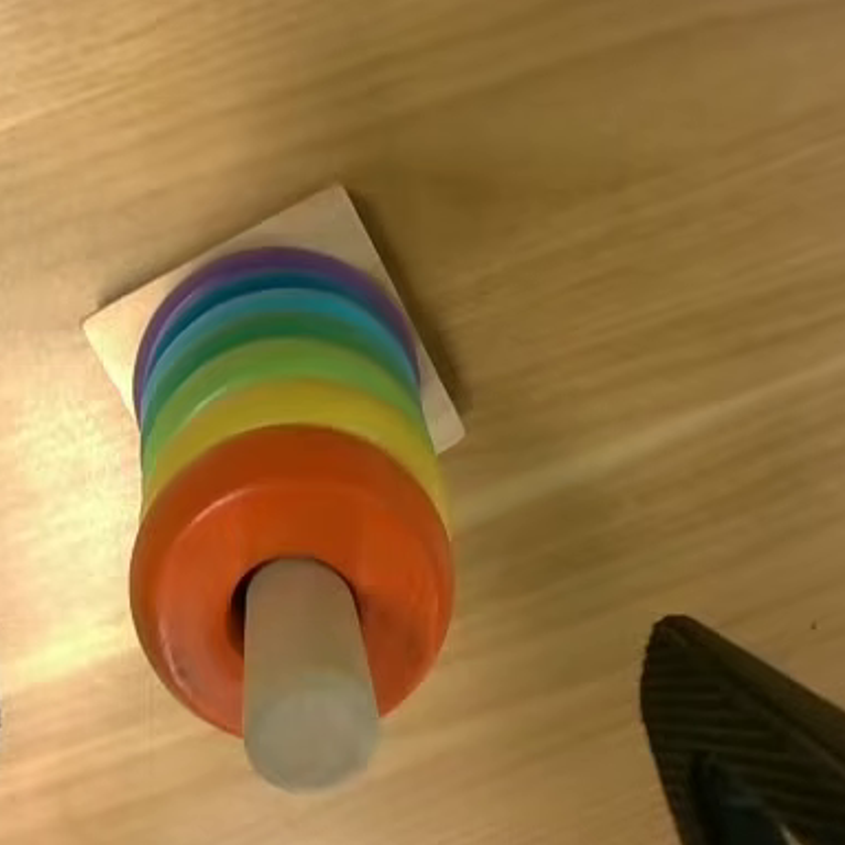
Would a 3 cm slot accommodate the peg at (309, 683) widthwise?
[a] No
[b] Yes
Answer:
b
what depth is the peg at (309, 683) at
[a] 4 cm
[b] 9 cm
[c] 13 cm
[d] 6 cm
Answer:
b
